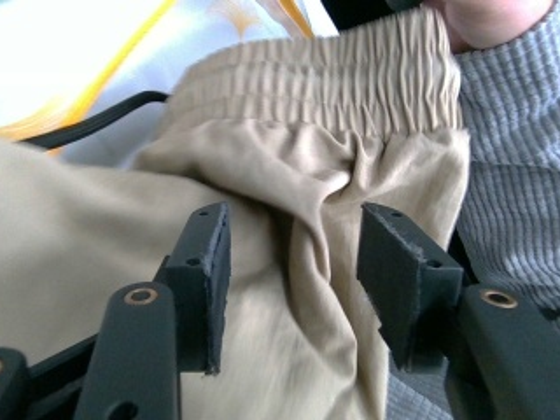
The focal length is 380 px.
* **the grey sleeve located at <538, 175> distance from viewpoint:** 10.3 inches.
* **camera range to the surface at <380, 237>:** 3.6 inches.
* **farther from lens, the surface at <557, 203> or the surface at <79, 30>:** The surface at <557, 203>.
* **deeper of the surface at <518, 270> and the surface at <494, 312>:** The surface at <518, 270>.
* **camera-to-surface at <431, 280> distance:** 2.9 inches.
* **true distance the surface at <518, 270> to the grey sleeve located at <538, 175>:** 3.1 inches.
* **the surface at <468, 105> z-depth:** 9.6 inches.
